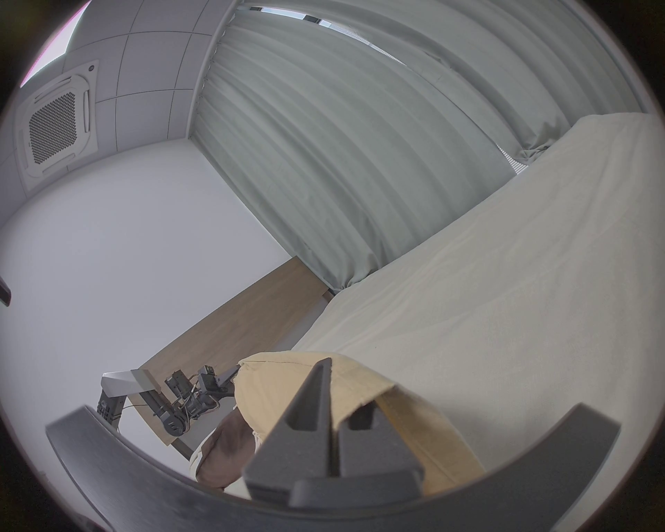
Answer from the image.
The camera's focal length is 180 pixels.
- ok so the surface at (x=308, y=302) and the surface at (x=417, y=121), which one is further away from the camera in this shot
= surface at (x=308, y=302)
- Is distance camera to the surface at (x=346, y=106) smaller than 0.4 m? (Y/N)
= N
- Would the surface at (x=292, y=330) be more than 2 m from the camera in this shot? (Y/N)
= N
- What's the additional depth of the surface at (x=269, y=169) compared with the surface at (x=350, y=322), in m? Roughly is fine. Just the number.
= 0.50
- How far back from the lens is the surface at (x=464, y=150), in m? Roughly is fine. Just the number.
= 0.62
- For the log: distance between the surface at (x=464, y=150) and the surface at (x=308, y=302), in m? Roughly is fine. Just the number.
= 1.33
